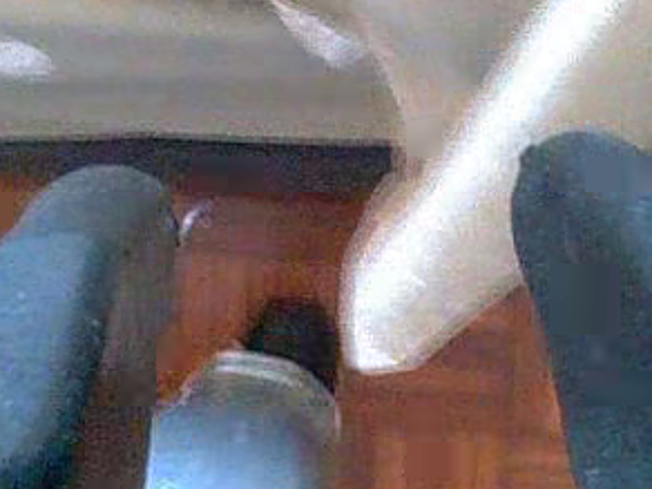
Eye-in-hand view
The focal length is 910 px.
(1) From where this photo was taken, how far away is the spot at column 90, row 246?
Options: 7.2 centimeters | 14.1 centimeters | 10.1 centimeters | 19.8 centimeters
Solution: 7.2 centimeters
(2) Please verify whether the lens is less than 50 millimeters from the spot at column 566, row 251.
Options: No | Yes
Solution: No
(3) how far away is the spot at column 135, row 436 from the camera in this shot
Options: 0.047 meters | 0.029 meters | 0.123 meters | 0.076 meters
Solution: 0.076 meters
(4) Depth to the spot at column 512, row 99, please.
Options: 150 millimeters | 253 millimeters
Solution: 150 millimeters
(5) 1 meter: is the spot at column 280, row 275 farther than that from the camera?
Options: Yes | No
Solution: No
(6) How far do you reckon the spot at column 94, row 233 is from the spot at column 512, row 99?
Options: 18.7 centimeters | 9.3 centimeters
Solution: 9.3 centimeters
